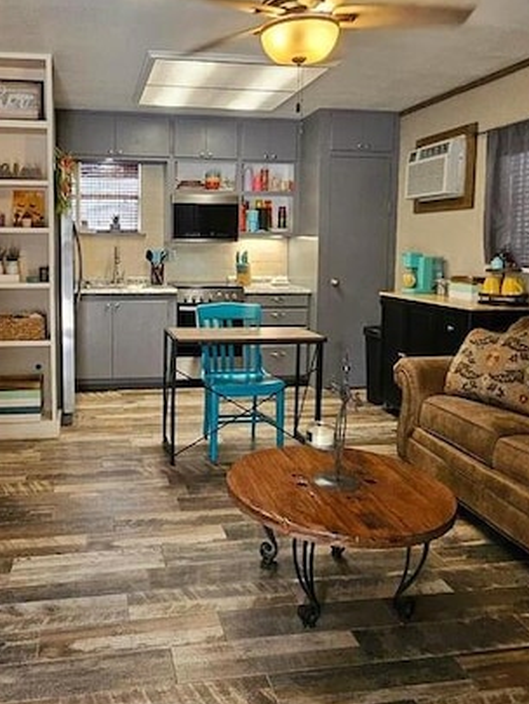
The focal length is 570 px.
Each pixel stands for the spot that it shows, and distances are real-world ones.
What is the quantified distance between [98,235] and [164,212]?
2.25ft

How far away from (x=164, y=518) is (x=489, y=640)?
1.41m

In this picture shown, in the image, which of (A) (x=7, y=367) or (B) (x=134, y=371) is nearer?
(A) (x=7, y=367)

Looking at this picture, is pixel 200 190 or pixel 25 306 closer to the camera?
pixel 25 306

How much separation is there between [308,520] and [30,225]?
284 cm

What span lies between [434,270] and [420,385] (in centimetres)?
168

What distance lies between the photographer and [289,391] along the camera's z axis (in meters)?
5.49

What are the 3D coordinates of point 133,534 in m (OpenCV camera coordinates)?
(-0.64, 0.83, 2.69)

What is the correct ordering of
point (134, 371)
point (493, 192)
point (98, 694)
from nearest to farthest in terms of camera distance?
point (98, 694) → point (493, 192) → point (134, 371)

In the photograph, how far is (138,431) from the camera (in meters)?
4.06

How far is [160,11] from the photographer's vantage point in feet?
8.76

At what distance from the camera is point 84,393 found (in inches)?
195

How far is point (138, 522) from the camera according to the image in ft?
9.19

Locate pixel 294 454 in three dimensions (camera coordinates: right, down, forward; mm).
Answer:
(94, 398, 2443)

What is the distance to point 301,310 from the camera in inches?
216

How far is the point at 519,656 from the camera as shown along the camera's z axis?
7.30 ft

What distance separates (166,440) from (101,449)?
427mm

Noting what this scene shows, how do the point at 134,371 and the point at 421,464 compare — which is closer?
the point at 421,464

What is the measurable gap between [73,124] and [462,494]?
415 cm

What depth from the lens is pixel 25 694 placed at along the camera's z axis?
68.4 inches

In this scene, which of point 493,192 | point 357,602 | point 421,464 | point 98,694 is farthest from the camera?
point 493,192

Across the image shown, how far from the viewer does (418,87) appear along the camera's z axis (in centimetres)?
442

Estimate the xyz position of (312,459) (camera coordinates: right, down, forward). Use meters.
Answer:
(0.16, 0.41, 2.40)
